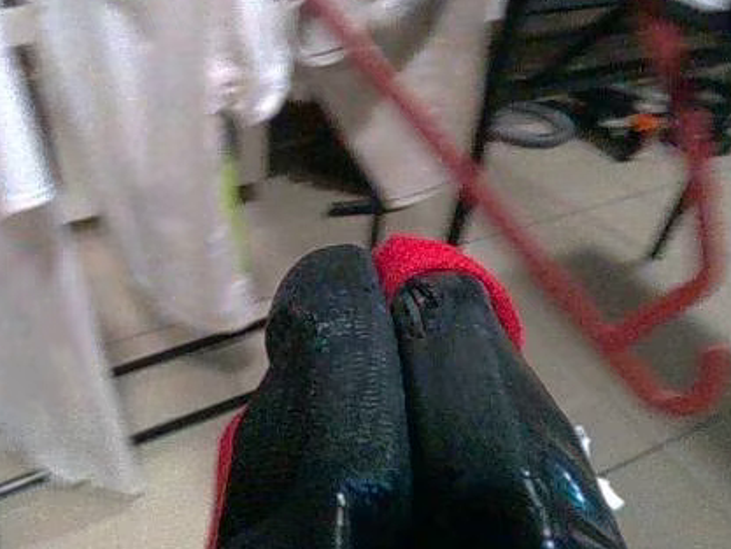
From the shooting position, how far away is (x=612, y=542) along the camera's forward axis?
6.2 cm

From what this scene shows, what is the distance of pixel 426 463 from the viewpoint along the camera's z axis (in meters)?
0.065

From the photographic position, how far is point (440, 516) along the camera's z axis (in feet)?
0.205

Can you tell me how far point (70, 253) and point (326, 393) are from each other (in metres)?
0.716

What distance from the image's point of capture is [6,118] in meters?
0.572

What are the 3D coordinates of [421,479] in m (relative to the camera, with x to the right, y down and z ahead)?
(0.005, 0.018, 0.065)

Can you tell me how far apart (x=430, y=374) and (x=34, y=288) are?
29.61 inches

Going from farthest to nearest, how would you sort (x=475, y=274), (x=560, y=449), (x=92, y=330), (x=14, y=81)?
1. (x=92, y=330)
2. (x=14, y=81)
3. (x=475, y=274)
4. (x=560, y=449)

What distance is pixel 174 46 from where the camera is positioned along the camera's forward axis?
0.715 m

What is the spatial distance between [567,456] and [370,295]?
0.090 ft

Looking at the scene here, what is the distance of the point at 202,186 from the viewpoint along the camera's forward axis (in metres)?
0.805

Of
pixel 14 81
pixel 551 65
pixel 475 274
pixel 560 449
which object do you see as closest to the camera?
pixel 560 449

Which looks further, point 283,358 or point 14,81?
point 14,81

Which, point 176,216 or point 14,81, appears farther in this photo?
point 176,216

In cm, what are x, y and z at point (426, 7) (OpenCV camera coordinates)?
(7.2, -31.4, 82.0)

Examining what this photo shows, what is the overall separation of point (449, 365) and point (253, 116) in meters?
0.683

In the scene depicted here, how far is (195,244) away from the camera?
0.871 metres

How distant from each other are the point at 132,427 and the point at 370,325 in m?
1.047

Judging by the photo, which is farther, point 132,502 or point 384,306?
point 132,502

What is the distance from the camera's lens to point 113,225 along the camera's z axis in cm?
88.0

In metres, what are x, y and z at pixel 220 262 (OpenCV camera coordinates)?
(-0.186, -0.015, 0.891)

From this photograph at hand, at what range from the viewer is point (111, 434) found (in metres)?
0.877

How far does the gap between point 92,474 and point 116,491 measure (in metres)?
0.045
